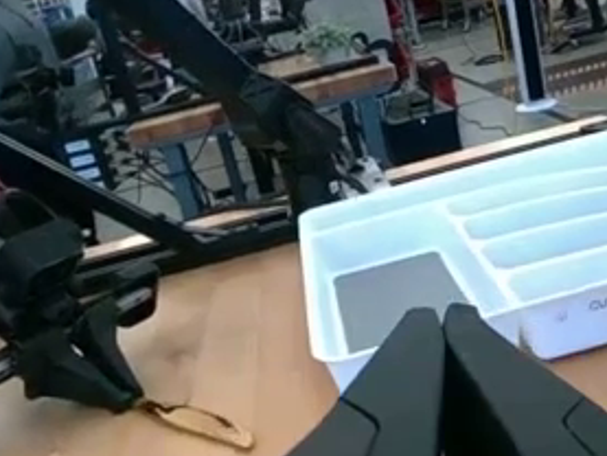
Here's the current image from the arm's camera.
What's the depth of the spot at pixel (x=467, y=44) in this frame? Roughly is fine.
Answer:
484 cm
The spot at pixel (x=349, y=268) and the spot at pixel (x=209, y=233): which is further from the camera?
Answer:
the spot at pixel (x=209, y=233)
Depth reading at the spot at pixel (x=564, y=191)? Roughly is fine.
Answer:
62 cm
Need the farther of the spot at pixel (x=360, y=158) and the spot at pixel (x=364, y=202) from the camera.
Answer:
the spot at pixel (x=360, y=158)
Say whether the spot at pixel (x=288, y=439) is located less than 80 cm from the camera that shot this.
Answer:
yes
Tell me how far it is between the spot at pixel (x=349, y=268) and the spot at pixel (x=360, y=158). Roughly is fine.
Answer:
20 cm
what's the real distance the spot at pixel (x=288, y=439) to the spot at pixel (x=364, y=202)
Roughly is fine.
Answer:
27 cm
